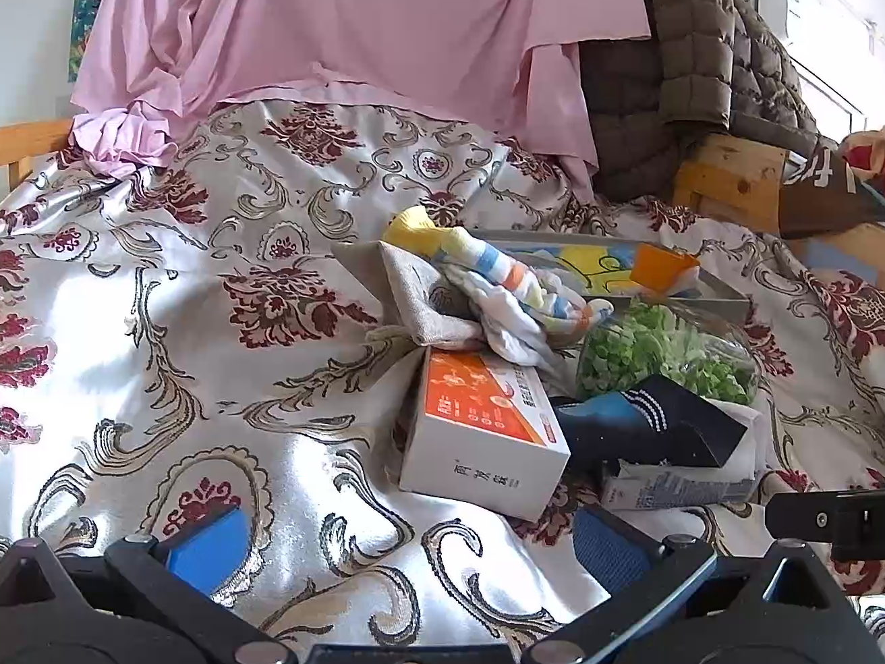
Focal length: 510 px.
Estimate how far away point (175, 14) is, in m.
0.828
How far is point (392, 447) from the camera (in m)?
0.272
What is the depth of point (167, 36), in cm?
84.7
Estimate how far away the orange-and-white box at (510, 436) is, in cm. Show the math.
True span ≈ 7.9 cm
Edge pixels: (416, 413), (568, 451)
Span in pixels = √((568 - 416)² + (451 - 413)²) = 157 px
Distance from the camera = focal length × true span / span in pixels = 510 × 7.9 / 157 = 25.7 cm
